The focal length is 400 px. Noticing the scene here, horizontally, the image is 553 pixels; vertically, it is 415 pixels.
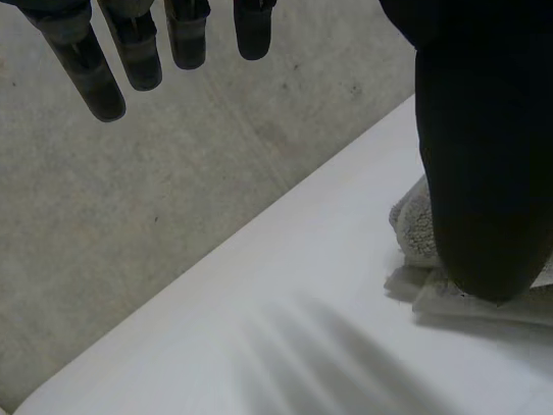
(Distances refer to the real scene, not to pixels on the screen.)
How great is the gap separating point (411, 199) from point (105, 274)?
1.693ft

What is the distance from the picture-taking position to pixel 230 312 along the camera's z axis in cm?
44.2

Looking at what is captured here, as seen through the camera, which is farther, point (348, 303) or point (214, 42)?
point (214, 42)

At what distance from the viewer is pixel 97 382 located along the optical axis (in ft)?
1.609

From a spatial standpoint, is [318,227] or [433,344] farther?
[318,227]

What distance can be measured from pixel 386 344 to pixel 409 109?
536mm

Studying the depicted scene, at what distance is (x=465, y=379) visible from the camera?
20.6 cm

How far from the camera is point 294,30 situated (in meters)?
0.684

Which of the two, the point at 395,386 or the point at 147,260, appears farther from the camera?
the point at 147,260

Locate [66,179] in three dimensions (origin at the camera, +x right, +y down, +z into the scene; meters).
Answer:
(-0.315, -0.041, 0.594)

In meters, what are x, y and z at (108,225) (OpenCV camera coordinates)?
(-0.263, 0.029, 0.621)

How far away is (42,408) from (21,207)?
285mm

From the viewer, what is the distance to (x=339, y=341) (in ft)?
0.955

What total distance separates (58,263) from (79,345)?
0.137 m

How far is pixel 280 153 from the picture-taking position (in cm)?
70.1

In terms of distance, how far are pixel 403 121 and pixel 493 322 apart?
0.486 meters

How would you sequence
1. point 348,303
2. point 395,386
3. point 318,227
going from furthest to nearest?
point 318,227 > point 348,303 > point 395,386

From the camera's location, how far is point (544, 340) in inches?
7.81

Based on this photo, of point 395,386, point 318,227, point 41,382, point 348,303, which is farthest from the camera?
point 41,382

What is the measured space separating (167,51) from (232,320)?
0.430 m

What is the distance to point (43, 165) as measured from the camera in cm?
58.2

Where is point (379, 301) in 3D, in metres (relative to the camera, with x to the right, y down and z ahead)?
(0.078, 0.072, 0.304)

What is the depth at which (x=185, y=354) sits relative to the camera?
1.370 feet
